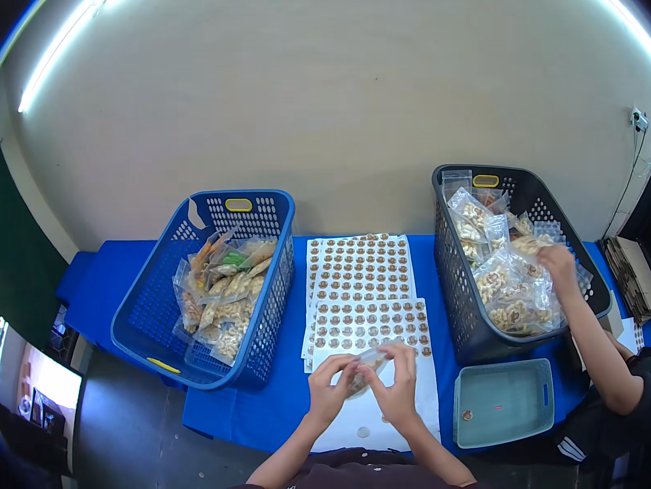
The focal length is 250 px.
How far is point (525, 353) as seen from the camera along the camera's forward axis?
0.512 metres

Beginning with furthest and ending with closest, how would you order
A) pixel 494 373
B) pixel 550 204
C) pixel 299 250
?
1. pixel 299 250
2. pixel 550 204
3. pixel 494 373

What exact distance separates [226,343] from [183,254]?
1.091 ft

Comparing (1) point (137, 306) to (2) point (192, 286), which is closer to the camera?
(1) point (137, 306)

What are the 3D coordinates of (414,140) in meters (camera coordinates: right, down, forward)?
(0.280, -0.333, 0.707)

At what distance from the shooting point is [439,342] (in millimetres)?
653

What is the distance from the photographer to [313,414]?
1.040ft

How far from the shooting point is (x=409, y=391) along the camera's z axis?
0.296m

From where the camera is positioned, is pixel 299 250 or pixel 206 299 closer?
pixel 206 299

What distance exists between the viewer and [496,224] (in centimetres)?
56.3

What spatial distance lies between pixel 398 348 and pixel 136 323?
0.677m

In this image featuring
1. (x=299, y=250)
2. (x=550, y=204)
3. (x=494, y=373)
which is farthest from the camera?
(x=299, y=250)

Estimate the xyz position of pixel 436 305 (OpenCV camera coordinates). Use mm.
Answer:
(358, 198, 735)

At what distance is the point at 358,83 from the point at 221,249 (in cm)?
70.0

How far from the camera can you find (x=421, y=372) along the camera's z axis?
0.602m

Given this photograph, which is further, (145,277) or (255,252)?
(255,252)

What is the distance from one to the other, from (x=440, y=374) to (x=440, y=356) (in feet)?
0.183

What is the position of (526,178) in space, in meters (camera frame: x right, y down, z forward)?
(0.684, -0.230, 0.627)

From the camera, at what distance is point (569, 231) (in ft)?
1.522

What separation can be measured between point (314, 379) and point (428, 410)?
0.418m

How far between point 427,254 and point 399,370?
64.6cm

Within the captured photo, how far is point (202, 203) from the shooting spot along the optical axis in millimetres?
790

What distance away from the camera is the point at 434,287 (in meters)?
0.779
